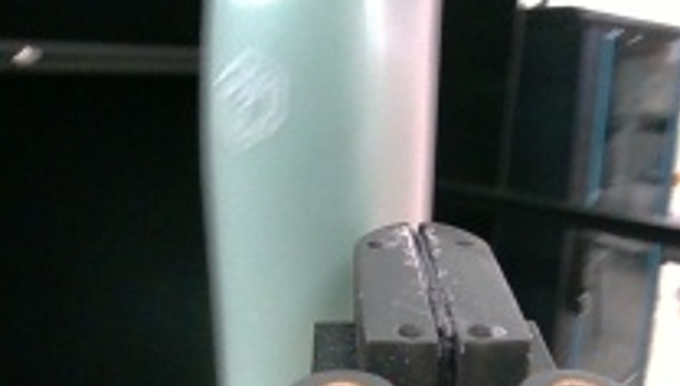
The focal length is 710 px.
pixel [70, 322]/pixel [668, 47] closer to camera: pixel [70, 322]
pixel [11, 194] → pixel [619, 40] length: 1.26 m
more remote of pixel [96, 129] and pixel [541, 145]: pixel [541, 145]
